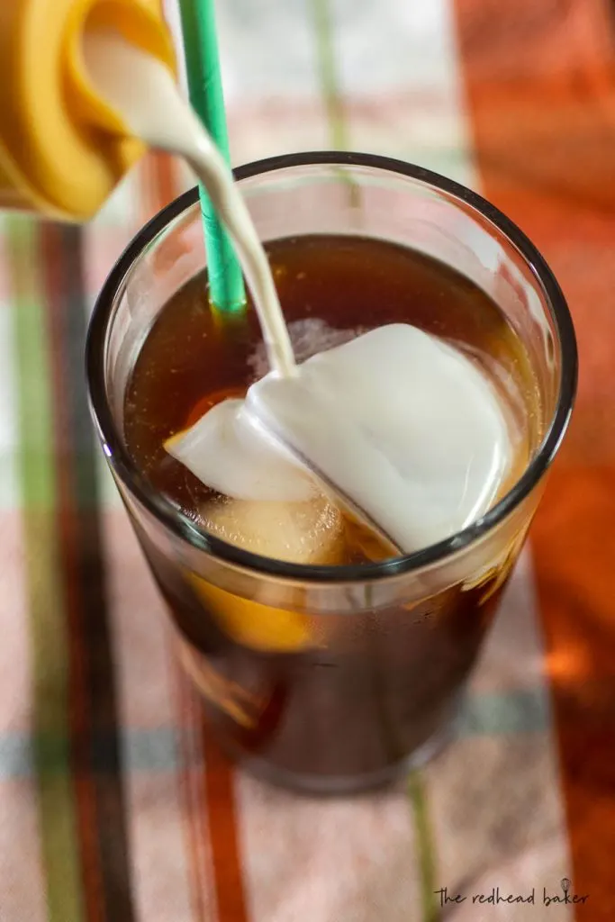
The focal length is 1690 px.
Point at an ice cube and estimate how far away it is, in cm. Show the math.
Pixel: (280, 529)
Edge pixels: (203, 516), (343, 538)
Size in the image = √((343 - 203)² + (538 - 516)²) = 142 px
Physical size ≈ 2.7 cm
Depth = focal length × physical size / size in the image = 1690 × 2.7 / 142 = 32.1 cm
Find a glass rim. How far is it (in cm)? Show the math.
Pixel: (330, 571)
Edge pixels: (89, 397), (576, 364)
Size in the image = √((576 - 89)² + (397 - 364)²) = 488 px
Physical size ≈ 9.0 cm
Depth = focal length × physical size / size in the image = 1690 × 9.0 / 488 = 31.2 cm
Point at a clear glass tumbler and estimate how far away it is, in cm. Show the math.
Pixel: (331, 623)
Edge pixels: (321, 790), (345, 153)
Size in the image = √((345 - 321)² + (790 - 153)²) = 637 px
Physical size ≈ 12.9 cm
Depth = focal length × physical size / size in the image = 1690 × 12.9 / 637 = 34.2 cm
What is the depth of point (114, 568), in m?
0.410
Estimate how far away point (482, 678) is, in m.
0.399
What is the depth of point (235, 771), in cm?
38.9
